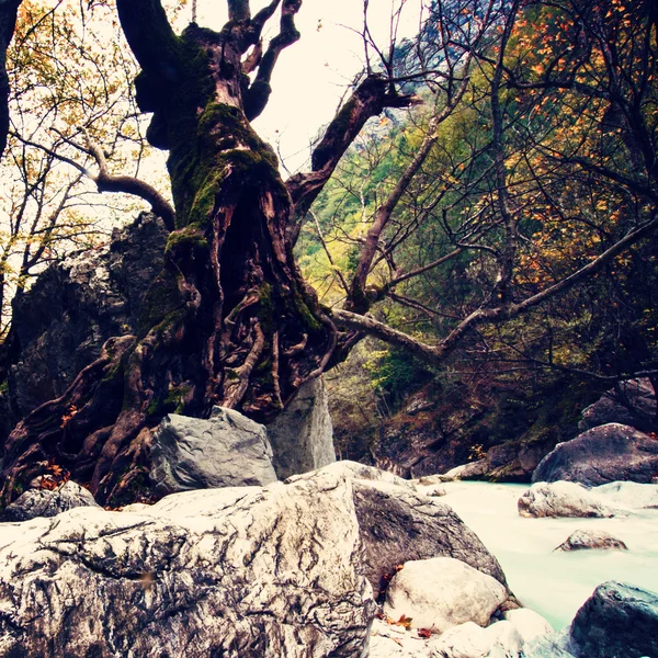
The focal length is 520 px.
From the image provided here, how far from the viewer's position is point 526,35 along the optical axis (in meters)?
11.9

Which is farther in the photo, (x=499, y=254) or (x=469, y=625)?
(x=499, y=254)

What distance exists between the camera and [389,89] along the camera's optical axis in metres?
7.42

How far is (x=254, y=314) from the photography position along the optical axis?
530cm

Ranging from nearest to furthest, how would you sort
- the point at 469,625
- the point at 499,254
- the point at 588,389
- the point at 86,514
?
the point at 86,514, the point at 469,625, the point at 499,254, the point at 588,389

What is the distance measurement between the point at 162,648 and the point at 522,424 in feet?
48.1

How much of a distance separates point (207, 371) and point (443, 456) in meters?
12.9

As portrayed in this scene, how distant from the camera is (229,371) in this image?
4.86 metres

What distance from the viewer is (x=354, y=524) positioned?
98.3 inches

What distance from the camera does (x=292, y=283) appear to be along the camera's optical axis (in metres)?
5.66

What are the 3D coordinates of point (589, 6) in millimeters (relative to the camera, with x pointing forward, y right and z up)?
(4496, 2247, 2787)

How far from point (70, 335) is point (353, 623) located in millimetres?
7484

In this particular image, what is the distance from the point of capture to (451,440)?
16469 mm

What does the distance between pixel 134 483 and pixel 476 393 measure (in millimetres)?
14149

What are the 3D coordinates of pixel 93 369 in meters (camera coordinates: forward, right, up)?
(5.39, -2.44, -0.41)

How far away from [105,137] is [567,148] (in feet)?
34.1

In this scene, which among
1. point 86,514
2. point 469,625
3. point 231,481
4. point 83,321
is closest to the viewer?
point 86,514

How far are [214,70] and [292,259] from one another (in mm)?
3122

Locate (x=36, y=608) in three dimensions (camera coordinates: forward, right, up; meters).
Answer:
(1.71, -0.96, -0.92)

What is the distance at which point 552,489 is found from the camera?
7.60 m

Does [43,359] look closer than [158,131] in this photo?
No

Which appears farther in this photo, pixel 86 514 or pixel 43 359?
pixel 43 359

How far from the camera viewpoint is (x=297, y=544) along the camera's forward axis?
2281mm
